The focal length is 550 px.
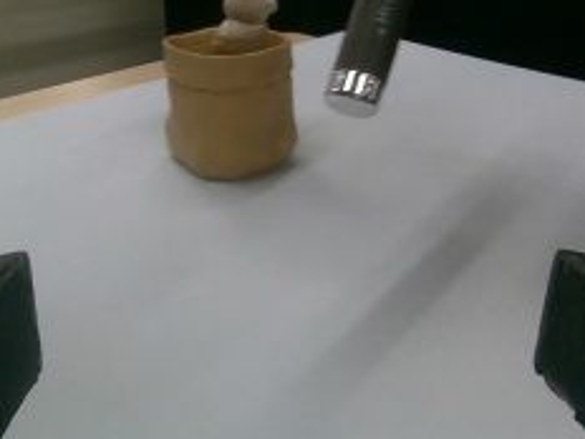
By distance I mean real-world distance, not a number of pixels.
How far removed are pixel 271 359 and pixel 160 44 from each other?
1.674 m

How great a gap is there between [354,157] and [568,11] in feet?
2.282

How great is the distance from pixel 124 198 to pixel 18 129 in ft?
0.421

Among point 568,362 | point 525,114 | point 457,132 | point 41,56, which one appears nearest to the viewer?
point 568,362

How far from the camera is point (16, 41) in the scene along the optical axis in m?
1.394

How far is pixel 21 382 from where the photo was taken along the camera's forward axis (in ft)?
0.271

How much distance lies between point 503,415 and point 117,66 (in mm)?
1650

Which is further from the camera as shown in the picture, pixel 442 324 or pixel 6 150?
pixel 6 150

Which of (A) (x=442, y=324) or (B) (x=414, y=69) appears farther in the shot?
(B) (x=414, y=69)

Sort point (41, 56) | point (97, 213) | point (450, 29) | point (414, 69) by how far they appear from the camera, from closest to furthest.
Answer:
1. point (97, 213)
2. point (414, 69)
3. point (450, 29)
4. point (41, 56)

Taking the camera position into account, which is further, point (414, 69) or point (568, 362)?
point (414, 69)

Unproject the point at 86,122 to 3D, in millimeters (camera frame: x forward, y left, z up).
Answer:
(396, 154, 72)

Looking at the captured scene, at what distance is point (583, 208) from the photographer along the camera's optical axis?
0.346 m

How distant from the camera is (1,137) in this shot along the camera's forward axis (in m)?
0.363

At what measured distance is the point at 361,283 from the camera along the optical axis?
0.866ft

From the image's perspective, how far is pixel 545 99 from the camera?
50.5 cm

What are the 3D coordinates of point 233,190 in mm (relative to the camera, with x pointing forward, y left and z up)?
(328, 37, 17)

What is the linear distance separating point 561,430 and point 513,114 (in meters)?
0.321

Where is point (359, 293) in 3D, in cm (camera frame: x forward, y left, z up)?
(25.8, -3.0, -3.5)

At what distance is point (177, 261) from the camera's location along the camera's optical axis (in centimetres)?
26.5

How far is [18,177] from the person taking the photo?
319 mm

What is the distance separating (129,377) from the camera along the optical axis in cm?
20.0

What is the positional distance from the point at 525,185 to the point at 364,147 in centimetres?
10.6
